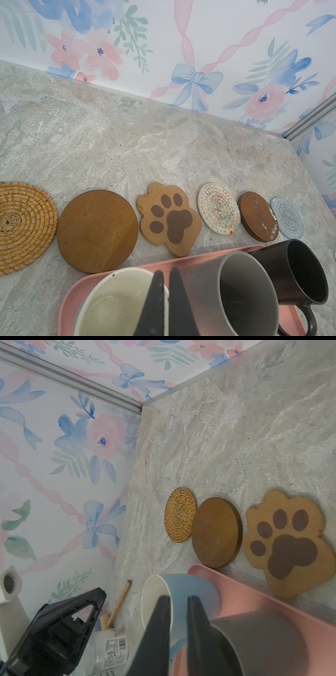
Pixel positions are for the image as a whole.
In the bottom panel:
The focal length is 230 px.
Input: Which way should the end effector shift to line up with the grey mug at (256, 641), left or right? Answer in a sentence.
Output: With the gripper as reference, the grey mug at (256, 641) sits to the right.
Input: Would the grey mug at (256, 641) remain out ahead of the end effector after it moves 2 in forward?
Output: Yes.
